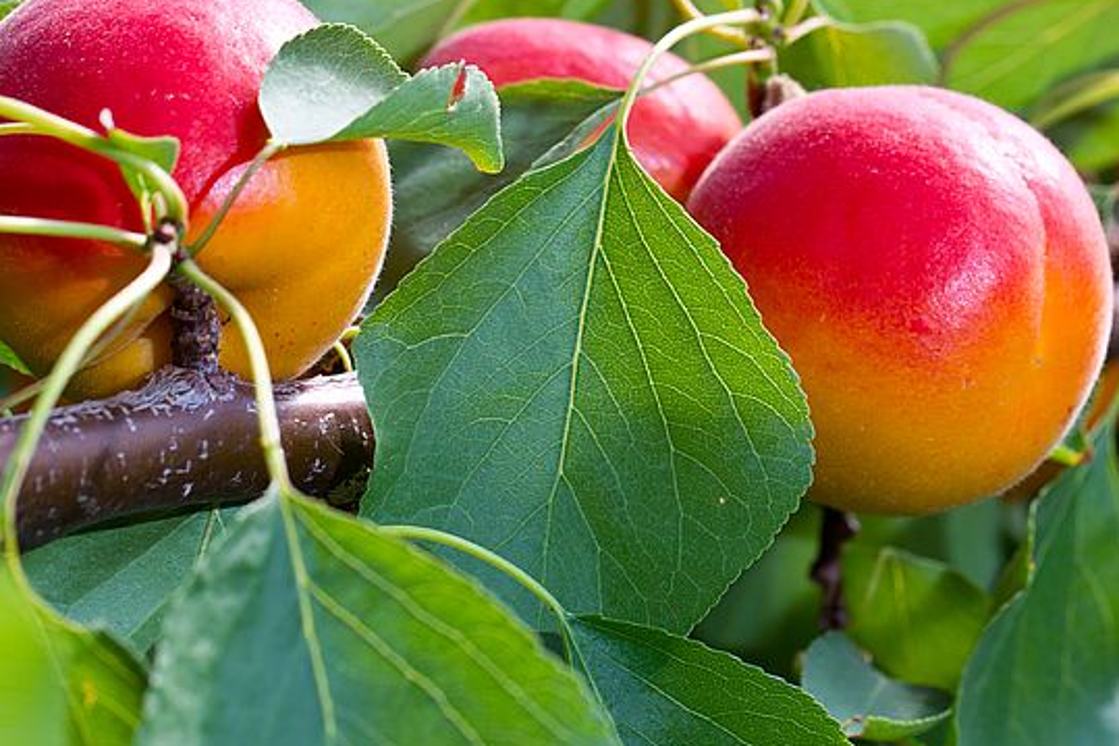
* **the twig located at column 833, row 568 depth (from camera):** 36 cm
